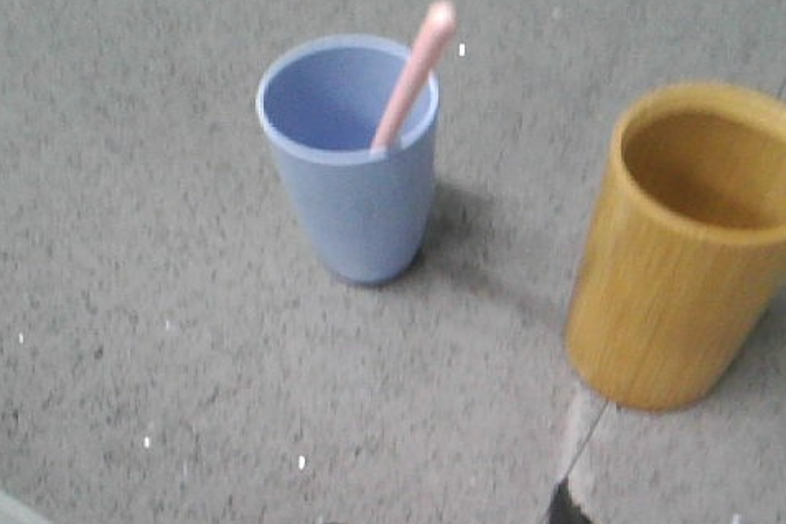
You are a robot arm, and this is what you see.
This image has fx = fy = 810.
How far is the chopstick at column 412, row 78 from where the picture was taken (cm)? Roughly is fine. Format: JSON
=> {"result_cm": 28}
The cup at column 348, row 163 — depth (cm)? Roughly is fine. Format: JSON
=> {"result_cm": 33}
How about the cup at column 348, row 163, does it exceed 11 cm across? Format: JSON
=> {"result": false}
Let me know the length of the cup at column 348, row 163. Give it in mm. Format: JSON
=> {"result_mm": 114}
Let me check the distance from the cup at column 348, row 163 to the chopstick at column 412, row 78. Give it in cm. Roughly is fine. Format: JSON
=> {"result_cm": 6}
